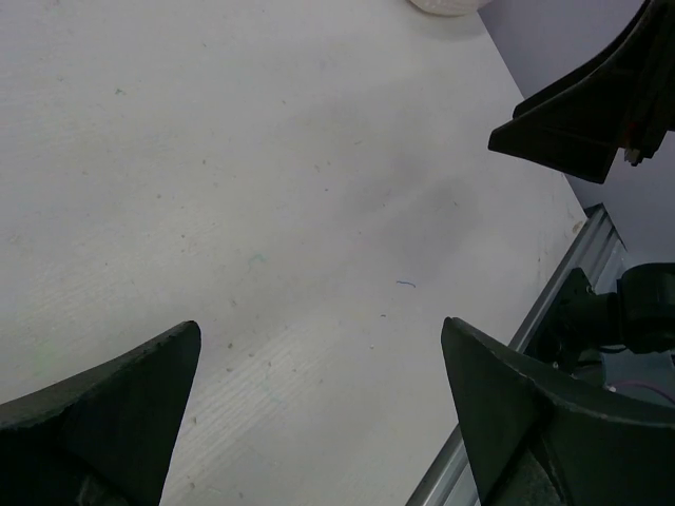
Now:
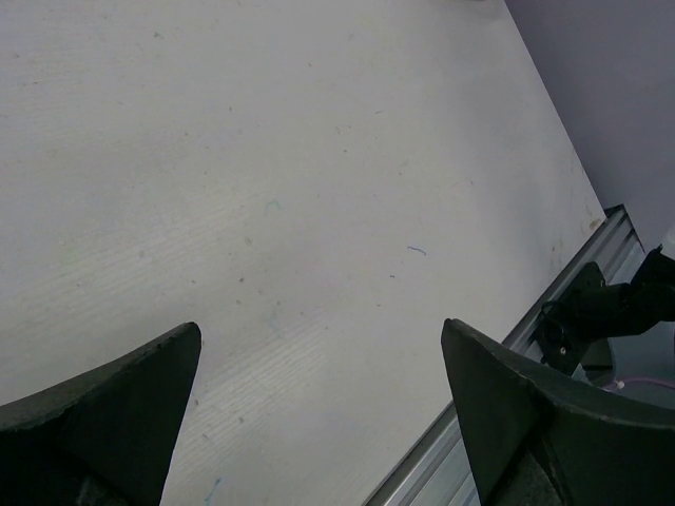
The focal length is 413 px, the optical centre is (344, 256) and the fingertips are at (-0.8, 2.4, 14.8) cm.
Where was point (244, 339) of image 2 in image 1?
[238, 409]
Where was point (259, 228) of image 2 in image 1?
[244, 286]
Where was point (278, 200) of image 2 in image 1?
[262, 253]
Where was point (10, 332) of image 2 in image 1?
out of view
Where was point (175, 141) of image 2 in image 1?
[148, 206]
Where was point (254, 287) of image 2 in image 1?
[244, 351]
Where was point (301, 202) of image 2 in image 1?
[285, 252]
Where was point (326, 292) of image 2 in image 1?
[318, 343]
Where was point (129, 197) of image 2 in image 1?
[103, 275]
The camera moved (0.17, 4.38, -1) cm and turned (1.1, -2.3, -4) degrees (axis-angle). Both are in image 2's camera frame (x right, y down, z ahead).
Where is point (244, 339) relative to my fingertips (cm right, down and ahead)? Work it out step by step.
In image 1: (238, 409)
Lens distortion: small
With the camera's turn undone = (238, 409) rotated by (-1.1, 2.3, 4) degrees = (244, 409)
Shift in y = 409 - 339 = 70 px
Pixels from centre = 409 - 256 = 153 px
Depth = (focal length * move down - pixels from centre * move ahead) / shift = (413 * 4.38 - 153 * (-1)) / 70 = (1808.94 - (-153)) / 70 = 1961.94 / 70 = 28.0 cm
Right of the camera = (x - centre x) * depth / focal length = (244 - 344) * 28.0 / 413 = -6.8 cm
Down from the camera = (y - centre y) * depth / focal length = (339 - 256) * 28.0 / 413 = 5.6 cm
From the fingertips = (right, down, depth) - fingertips = (-6.8, 5.6, 28.0) - (-0.8, 2.4, 14.8) = (-6.0, 3.2, 13.2) cm
Is that point where the fingertips would close? no
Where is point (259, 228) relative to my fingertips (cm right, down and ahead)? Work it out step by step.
In image 1: (244, 286)
Lens distortion: small
With the camera's turn undone = (244, 286) rotated by (-1.1, 2.3, 4) degrees = (259, 287)
Shift in y = 287 - 228 = 59 px
Pixels from centre = 287 - 256 = 31 px
Depth = (focal length * move down - pixels from centre * move ahead) / shift = (413 * 4.38 - 31 * (-1)) / 59 = (1808.94 - (-31)) / 59 = 1839.94 / 59 = 31.2 cm
Right of the camera = (x - centre x) * depth / focal length = (259 - 344) * 31.2 / 413 = -6.4 cm
Down from the camera = (y - centre y) * depth / focal length = (228 - 256) * 31.2 / 413 = -2.1 cm
From the fingertips = (right, down, depth) - fingertips = (-6.4, -2.1, 31.2) - (-0.8, 2.4, 14.8) = (-5.6, -4.5, 16.4) cm
Is that point where the fingertips would close? no
